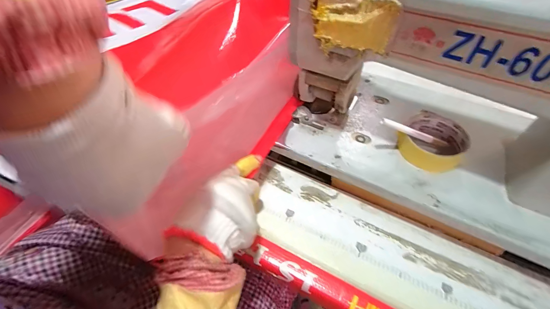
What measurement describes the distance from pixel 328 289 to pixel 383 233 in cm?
10.7

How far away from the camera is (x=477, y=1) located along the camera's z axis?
22.6 cm

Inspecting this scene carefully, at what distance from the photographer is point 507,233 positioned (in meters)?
0.295

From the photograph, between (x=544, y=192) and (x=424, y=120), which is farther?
(x=424, y=120)

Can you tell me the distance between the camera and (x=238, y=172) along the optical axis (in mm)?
333

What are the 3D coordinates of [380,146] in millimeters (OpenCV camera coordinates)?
(149, -12, 382)

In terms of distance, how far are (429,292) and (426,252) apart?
4.9 cm

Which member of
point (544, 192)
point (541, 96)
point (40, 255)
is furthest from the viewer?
point (40, 255)

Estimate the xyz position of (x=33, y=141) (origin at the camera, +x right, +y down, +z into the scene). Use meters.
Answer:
(-0.093, -0.005, 0.105)

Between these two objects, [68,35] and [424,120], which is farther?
[424,120]

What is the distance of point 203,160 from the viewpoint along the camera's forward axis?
36.8 cm

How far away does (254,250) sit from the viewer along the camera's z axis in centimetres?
33.9

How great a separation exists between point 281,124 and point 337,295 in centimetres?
23.5

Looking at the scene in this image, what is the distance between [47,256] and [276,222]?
1.098ft

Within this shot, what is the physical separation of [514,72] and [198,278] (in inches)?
12.92

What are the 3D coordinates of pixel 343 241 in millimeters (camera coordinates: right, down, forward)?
(88, 112, 349)

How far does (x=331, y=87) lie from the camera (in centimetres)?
37.0

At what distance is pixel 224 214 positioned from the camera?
277mm

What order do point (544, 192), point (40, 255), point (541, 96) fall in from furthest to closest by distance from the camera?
point (40, 255)
point (544, 192)
point (541, 96)

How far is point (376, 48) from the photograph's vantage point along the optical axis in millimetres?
289

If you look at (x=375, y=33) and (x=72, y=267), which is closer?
(x=375, y=33)

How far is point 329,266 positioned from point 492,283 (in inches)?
7.43

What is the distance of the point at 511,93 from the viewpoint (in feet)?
0.836
